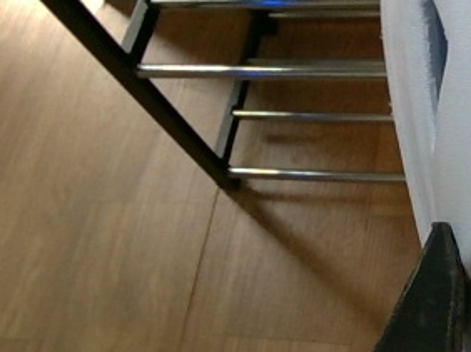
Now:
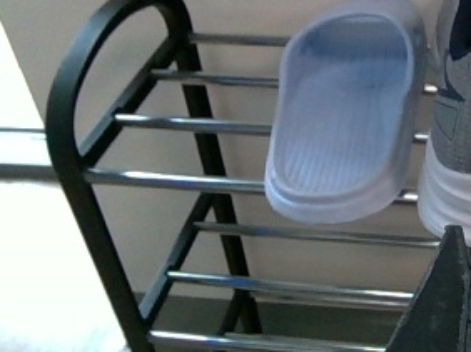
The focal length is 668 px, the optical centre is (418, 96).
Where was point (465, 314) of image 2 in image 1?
on the gripper
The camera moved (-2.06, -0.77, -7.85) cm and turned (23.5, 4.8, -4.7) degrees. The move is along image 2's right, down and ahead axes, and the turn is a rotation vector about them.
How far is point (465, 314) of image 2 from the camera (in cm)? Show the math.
Same point in image 1: it moves with the camera, so can't triangulate
Depth ≈ 7.8 cm
